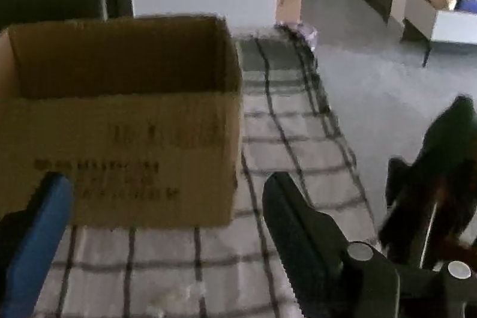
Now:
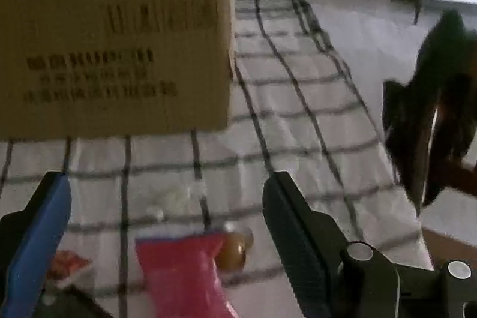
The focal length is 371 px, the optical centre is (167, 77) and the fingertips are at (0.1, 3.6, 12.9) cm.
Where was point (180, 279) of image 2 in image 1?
out of view
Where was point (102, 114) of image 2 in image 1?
[107, 210]
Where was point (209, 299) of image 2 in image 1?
out of view
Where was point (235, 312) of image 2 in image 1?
out of view
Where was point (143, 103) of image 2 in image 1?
[147, 204]
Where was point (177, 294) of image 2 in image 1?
out of view
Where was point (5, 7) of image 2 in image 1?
[11, 113]
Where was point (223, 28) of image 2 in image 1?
[230, 144]
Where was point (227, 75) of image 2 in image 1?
[231, 182]
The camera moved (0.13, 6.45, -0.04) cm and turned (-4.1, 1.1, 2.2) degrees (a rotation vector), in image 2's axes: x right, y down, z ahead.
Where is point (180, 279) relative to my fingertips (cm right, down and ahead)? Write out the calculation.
Same point in image 1: out of view, so can't triangulate
Depth by eye ~ 19.6 cm
Right of the camera ~ 0.8 cm
Down from the camera ~ 11.9 cm
Offset = (right, down, depth) - fingertips = (0.8, 11.9, 19.6) - (0.1, 3.6, 12.9) = (0.7, 8.3, 6.7) cm
Is that point where the fingertips would close? no
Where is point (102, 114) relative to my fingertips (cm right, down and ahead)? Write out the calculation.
Same point in image 1: (107, 210)
Lens distortion: too large to triangulate
Depth by eye ~ 31.5 cm
Right of the camera = (x - centre x) * depth / focal length = (102 - 167) * 31.5 / 371 = -5.5 cm
Down from the camera = (y - centre y) * depth / focal length = (114 - 77) * 31.5 / 371 = 3.1 cm
Offset = (right, down, depth) - fingertips = (-5.5, 3.1, 31.5) - (0.1, 3.6, 12.9) = (-5.6, -0.5, 18.6) cm
Is that point where the fingertips would close? no
